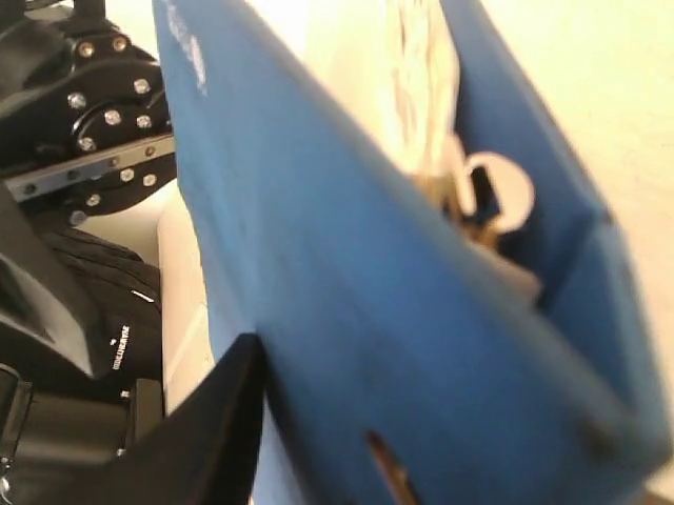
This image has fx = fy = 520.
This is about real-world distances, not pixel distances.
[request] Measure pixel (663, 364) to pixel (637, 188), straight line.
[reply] 0.058 metres
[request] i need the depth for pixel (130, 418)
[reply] 0.477 metres
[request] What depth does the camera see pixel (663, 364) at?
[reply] 0.149 metres
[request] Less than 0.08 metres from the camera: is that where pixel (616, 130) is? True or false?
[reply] False
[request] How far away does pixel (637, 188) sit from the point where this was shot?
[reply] 0.174 metres
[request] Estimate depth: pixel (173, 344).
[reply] 0.563 metres
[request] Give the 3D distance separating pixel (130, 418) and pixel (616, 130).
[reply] 0.457 metres
